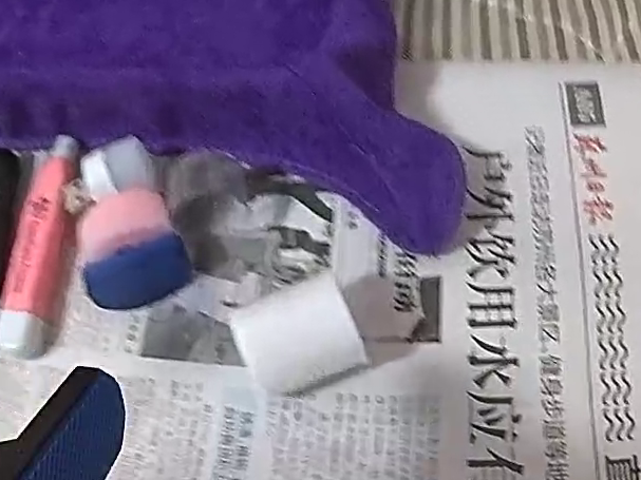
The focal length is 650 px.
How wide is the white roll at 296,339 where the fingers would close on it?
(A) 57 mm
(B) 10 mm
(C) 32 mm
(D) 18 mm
C
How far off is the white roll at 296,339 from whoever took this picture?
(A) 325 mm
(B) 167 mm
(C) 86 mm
B
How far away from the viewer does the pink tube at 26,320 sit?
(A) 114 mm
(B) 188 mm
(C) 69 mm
B
